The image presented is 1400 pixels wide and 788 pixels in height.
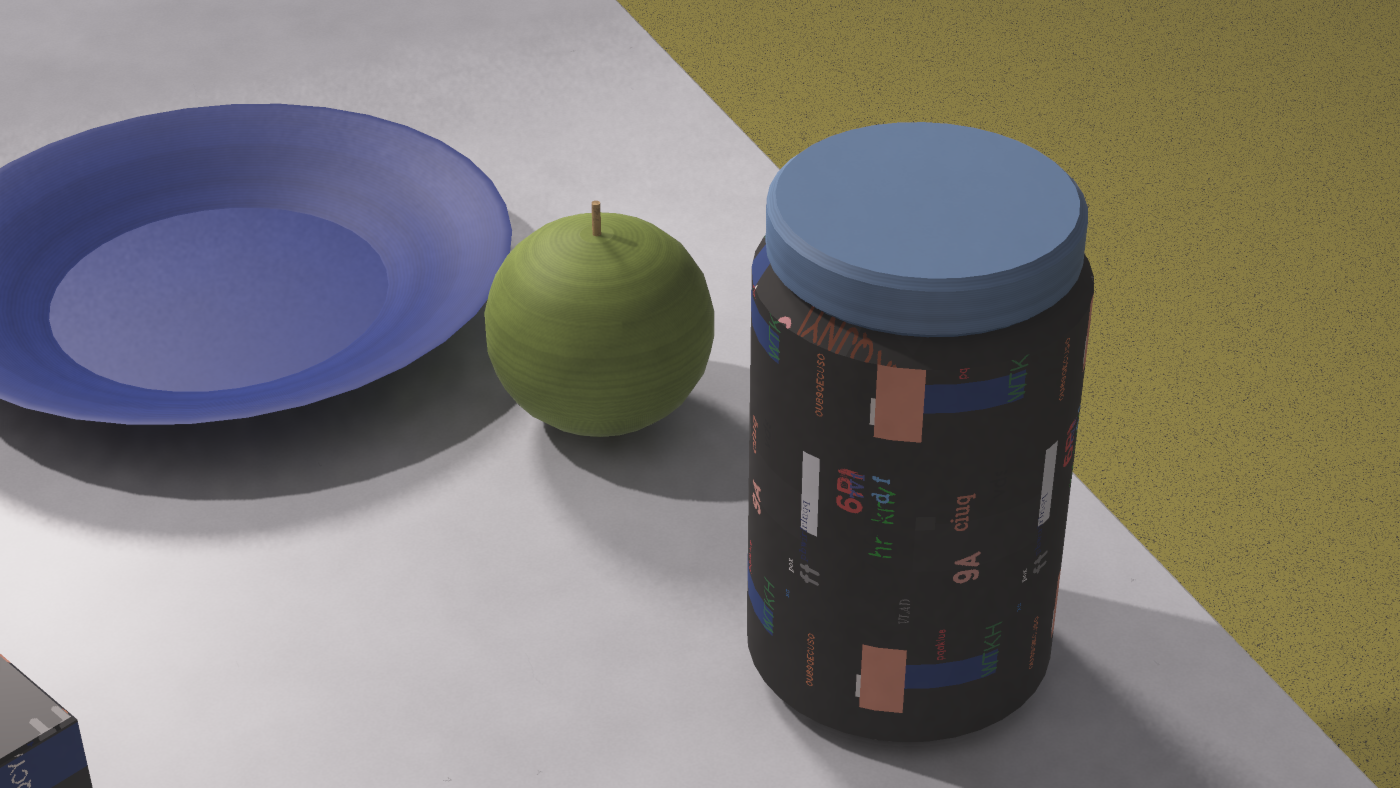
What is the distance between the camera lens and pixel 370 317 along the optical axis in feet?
2.301

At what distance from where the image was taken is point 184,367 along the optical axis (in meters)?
0.680

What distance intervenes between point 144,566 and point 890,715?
0.210m

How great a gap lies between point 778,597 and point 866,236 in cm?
10.0

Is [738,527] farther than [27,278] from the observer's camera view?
No

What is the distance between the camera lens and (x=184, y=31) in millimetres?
869

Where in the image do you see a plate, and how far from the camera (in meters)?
(235,261), 0.728 meters

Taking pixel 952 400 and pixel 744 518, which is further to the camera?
pixel 744 518

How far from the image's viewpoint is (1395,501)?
70.41 inches

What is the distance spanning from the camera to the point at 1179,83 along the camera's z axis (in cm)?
235.4

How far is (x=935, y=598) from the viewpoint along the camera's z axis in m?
0.521

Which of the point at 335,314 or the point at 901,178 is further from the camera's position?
the point at 335,314

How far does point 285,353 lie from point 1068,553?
0.243m

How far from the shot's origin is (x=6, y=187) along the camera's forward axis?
2.415 ft

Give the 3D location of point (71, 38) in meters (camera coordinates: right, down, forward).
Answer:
(-0.240, -0.136, 0.864)

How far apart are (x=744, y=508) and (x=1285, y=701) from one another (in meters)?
0.156

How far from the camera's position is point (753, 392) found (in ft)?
1.726

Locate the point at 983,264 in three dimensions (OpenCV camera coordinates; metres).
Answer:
(0.060, -0.028, 0.480)
